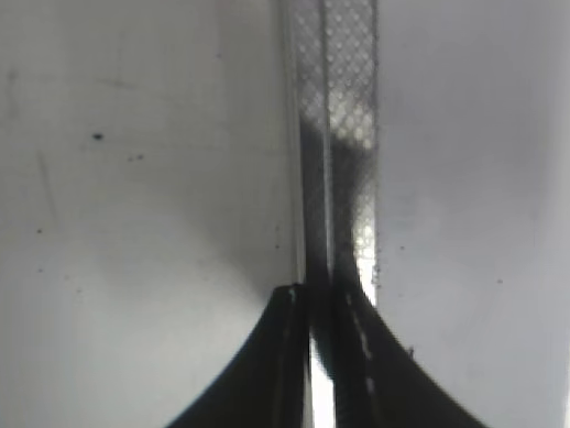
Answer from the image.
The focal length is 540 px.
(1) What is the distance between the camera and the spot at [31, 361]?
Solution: 127 mm
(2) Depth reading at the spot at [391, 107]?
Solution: 104 mm
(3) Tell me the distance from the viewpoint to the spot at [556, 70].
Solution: 112 mm
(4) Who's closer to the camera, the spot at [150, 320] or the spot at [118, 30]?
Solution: The spot at [118, 30]
